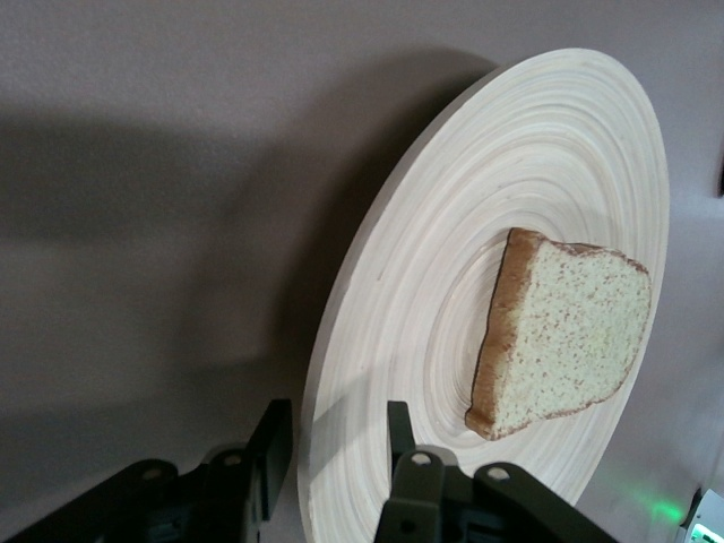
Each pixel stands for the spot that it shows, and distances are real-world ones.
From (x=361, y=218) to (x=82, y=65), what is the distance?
0.357 feet

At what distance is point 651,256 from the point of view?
0.312 metres

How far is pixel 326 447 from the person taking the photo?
15.3cm

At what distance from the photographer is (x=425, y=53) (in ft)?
0.630

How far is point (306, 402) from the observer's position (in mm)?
141

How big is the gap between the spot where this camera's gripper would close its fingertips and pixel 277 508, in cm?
6.0

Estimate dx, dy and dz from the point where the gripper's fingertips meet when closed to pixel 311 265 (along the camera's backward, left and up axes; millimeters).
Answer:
(-15, 12, 67)

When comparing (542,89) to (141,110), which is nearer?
(141,110)

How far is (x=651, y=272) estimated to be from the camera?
12.44 inches

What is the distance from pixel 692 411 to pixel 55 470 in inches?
36.83

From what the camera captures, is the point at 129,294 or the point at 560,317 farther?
the point at 560,317

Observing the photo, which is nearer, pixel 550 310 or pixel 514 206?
pixel 514 206

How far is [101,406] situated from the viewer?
0.456 feet

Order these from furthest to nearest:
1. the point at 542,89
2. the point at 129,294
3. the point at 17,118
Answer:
1. the point at 542,89
2. the point at 129,294
3. the point at 17,118

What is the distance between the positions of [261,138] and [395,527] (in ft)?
0.413

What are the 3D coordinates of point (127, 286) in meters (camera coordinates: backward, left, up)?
(-0.136, 0.074, -0.003)

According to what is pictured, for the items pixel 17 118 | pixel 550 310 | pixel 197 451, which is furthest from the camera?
pixel 550 310

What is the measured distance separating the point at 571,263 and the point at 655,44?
22.3 cm

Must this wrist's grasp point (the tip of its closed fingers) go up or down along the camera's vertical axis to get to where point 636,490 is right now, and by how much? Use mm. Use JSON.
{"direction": "down", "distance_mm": 244}

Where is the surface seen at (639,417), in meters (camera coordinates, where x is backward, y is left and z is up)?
(-0.547, -0.345, -0.178)

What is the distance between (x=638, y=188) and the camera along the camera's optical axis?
0.281 metres

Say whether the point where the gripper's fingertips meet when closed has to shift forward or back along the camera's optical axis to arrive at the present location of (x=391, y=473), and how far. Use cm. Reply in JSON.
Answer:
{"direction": "back", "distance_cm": 3.3}

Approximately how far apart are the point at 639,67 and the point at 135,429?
0.399 m

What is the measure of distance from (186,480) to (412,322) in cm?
11.0

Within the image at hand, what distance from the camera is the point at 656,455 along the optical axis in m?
0.657

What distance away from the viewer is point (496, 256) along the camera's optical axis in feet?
0.764

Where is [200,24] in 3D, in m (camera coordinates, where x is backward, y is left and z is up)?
(-0.132, 0.050, 0.077)
